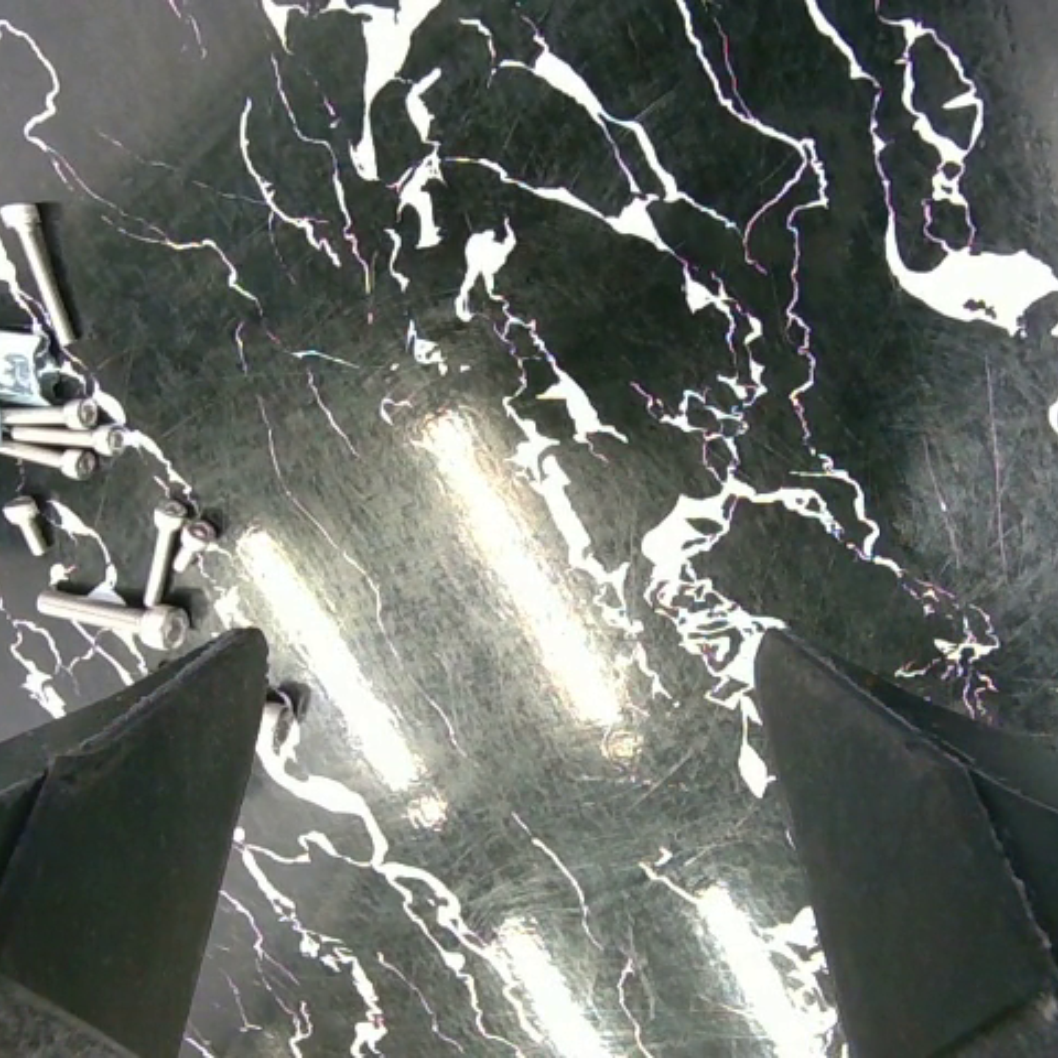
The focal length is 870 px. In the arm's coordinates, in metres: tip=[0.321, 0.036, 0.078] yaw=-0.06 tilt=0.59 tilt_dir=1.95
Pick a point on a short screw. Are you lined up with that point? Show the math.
Short screw: at (20, 214)
Going straight down, the gripper lands at: (586, 525)
Offset right in the image ≈ -0.141 m
Offset up in the image ≈ 0.074 m
Image right, in the arm's axes = (cos(yaw), sin(yaw)) = (cos(-0.06), sin(-0.06)) = (0.998, -0.060)
Image up, in the arm's axes = (-sin(yaw), cos(yaw)) = (0.060, 0.998)
Move = offset right × image right + offset up × image up = -0.141 × (0.998, -0.060) + 0.074 × (0.060, 0.998) = (-0.136, 0.082) m
New position = tip + move = (0.321, 0.036) + (-0.136, 0.082) = (0.185, 0.118) m
Distance to move = √((-0.136)² + 0.082²) = 0.159 m
Lined up (within 0.02 m)? 0.159 ≥ 0.02, so no
